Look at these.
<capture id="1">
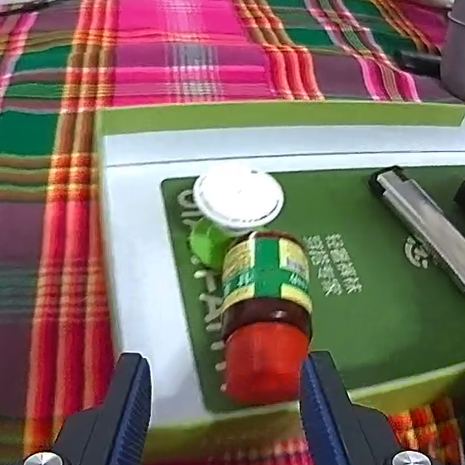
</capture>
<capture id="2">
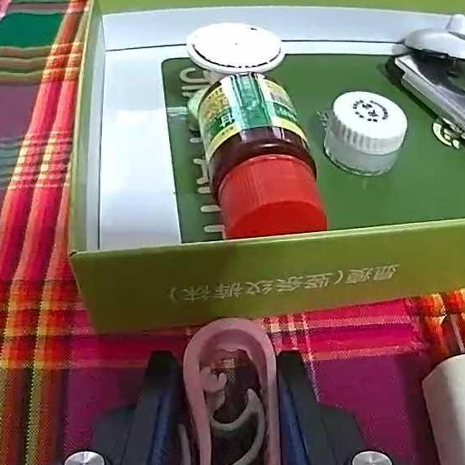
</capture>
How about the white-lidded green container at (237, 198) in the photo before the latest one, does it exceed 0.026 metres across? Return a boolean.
True
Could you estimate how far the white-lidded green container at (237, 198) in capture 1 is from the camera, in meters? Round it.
0.19 metres, roughly.
